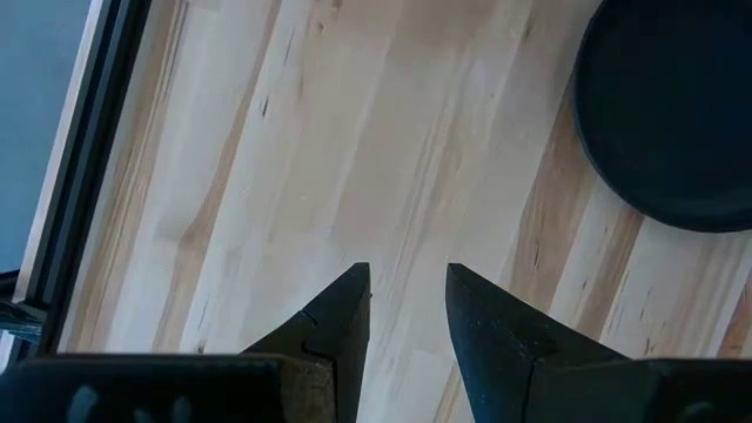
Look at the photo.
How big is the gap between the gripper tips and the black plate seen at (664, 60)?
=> approximately 287 mm
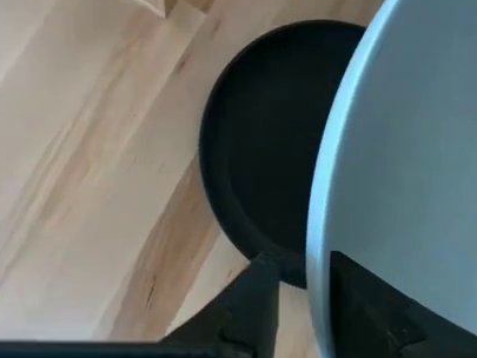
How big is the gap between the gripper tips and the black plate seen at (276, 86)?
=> approximately 207 mm
